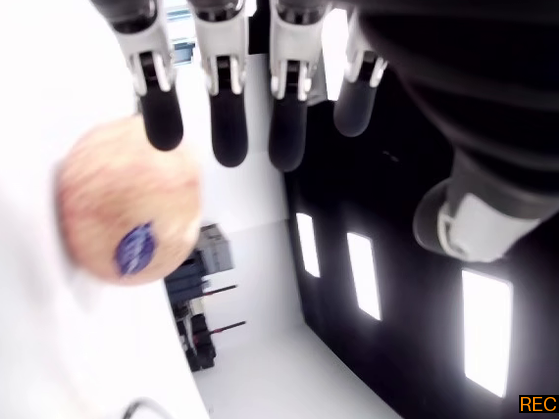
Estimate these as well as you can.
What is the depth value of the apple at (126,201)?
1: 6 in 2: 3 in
1
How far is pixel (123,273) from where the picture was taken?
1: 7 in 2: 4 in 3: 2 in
1
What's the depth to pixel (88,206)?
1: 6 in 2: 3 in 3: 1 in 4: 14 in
1
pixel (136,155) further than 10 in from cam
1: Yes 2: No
2
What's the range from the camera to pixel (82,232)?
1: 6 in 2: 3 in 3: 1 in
1
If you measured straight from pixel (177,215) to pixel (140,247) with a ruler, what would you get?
1 in
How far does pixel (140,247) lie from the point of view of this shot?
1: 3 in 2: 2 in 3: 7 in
3
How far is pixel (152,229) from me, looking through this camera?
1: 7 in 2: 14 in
1
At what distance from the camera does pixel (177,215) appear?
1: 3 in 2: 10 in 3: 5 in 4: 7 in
4
